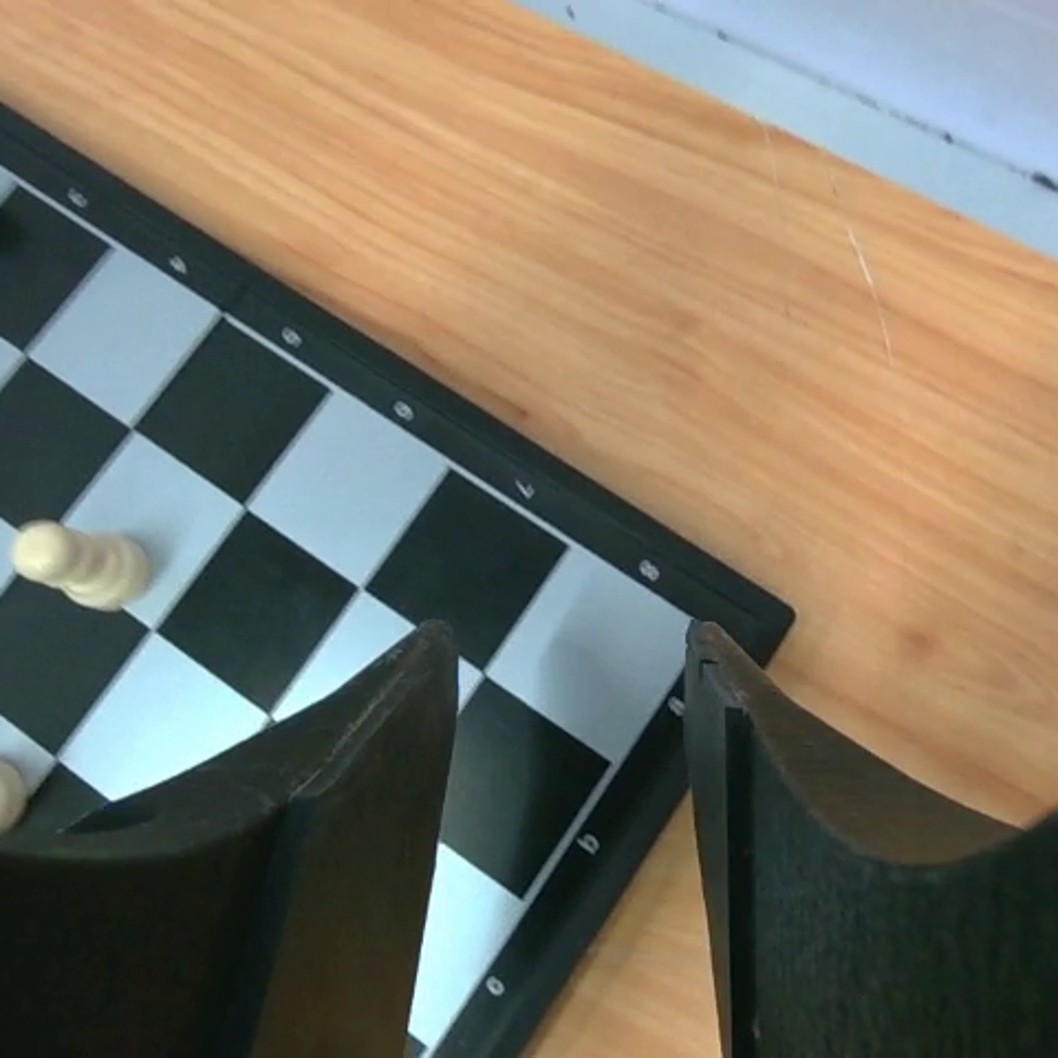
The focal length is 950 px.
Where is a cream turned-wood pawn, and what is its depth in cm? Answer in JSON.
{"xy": [87, 563], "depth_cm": 18.5}
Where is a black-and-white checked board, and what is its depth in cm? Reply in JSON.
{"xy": [91, 380], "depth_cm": 21.2}
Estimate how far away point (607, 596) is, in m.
0.196
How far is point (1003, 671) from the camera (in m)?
0.204
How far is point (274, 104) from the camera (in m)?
0.242
